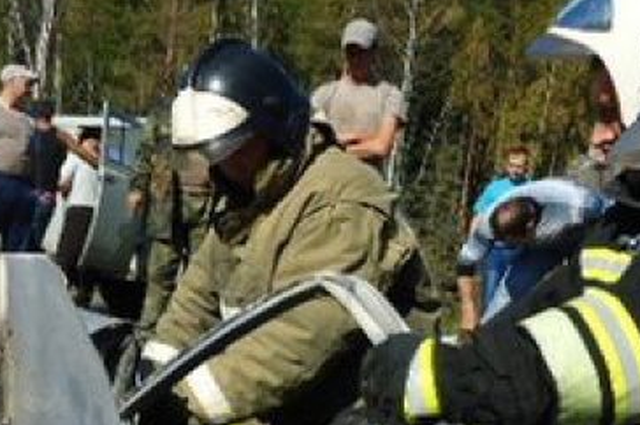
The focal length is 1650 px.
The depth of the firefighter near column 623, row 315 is 2.16 meters.
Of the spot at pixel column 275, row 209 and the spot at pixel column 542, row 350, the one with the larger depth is the spot at pixel column 275, row 209.
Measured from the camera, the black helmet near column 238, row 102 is 3.05 meters away.
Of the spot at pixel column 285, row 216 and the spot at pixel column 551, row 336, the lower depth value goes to the spot at pixel column 551, row 336.
